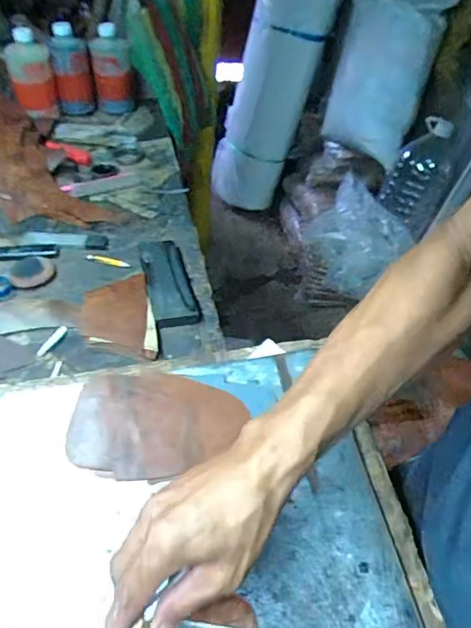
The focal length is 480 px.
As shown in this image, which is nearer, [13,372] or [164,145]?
[13,372]

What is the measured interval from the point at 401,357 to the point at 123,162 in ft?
2.181

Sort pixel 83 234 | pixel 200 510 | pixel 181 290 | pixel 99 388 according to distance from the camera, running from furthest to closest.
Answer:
pixel 83 234
pixel 181 290
pixel 99 388
pixel 200 510

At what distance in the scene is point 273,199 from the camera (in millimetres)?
2154

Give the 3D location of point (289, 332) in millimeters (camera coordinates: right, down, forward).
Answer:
(203, 68, 1810)

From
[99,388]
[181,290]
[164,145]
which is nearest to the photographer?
[99,388]

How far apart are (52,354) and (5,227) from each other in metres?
0.283

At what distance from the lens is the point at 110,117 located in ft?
3.072

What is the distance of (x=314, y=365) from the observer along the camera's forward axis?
1.146ft

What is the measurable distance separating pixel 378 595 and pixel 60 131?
0.870 meters

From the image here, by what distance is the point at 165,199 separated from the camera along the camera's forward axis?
2.561 feet

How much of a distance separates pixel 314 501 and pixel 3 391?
308 millimetres

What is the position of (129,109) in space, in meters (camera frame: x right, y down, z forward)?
(-0.210, -0.407, 0.962)

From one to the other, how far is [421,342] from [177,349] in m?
0.276

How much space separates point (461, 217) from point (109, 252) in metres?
0.451

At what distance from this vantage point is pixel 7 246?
2.113 feet

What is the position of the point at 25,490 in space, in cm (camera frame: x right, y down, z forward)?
(-17.8, 14.9, 41.1)

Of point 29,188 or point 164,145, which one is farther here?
point 164,145

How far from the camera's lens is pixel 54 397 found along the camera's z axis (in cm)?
46.3

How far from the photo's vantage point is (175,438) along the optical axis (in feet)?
1.406

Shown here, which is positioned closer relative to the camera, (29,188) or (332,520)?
(332,520)

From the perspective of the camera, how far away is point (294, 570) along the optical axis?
37.0cm

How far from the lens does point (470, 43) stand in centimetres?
164.3
